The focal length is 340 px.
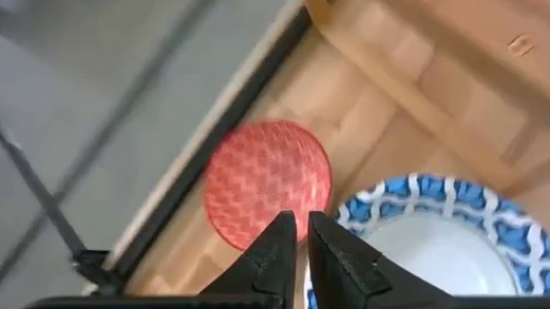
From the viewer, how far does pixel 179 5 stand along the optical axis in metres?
1.451

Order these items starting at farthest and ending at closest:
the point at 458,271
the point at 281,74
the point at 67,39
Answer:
the point at 67,39, the point at 281,74, the point at 458,271

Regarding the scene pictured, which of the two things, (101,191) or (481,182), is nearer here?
(481,182)

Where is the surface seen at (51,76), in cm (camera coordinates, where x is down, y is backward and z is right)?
(-39.0, -169.1, -111.9)

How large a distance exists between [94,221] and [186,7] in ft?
3.145

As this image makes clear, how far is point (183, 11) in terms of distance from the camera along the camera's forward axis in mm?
1435

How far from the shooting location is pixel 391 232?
297 mm

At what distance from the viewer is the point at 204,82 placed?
1328 millimetres

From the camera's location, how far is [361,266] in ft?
0.223

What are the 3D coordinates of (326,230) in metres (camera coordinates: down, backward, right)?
(0.020, -0.088, 0.013)

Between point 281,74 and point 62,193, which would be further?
point 62,193

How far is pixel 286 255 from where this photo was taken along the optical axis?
0.074 meters

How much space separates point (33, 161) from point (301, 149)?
1.718m

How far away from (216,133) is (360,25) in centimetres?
18.8

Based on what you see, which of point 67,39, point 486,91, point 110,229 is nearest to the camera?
point 486,91

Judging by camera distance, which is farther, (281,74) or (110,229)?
(110,229)

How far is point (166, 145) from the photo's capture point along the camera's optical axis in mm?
1332

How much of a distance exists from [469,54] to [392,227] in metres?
0.173

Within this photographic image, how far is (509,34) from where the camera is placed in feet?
1.010

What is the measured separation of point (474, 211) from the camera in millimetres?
256

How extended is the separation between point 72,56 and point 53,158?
0.519 m

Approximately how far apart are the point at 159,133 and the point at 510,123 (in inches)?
49.16

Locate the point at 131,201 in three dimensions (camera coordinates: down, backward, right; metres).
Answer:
(0.187, -1.327, -0.564)
